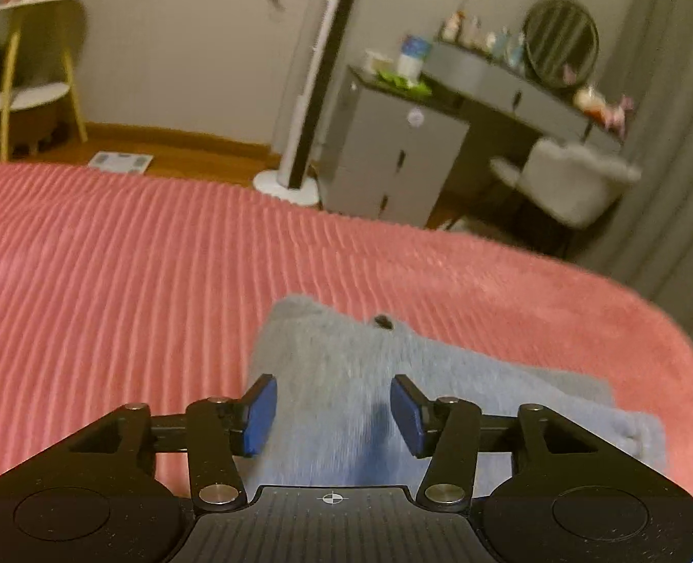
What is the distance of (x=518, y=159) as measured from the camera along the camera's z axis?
1.37 metres

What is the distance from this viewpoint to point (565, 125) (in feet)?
3.99

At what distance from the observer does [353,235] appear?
0.41 meters

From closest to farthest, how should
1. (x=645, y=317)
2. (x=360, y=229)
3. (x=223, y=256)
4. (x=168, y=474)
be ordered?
(x=168, y=474), (x=223, y=256), (x=360, y=229), (x=645, y=317)

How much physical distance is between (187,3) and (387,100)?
0.91 metres

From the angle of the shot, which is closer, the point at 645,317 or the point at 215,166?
the point at 645,317

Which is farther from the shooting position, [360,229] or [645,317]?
[645,317]

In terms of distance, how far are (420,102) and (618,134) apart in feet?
3.40

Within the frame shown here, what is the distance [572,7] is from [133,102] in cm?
198.6

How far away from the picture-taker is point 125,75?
1.23 m

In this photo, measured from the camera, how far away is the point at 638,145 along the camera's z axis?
1.20 meters

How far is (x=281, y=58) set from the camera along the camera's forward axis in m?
1.35

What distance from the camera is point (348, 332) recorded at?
0.695ft

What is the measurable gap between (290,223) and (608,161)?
119.0 centimetres

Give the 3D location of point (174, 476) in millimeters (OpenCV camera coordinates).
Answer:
(-91, 103, 170)

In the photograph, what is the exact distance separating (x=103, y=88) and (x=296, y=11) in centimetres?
87.1

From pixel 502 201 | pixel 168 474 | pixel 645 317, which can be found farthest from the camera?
pixel 502 201

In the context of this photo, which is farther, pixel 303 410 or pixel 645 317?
pixel 645 317

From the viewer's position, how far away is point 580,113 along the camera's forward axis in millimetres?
1194

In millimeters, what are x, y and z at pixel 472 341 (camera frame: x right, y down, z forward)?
(115, 54, 335)

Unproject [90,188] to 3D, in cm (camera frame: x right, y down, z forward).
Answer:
(-26.2, -9.8, 32.4)

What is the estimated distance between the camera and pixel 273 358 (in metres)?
0.20

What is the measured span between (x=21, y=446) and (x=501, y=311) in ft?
1.42
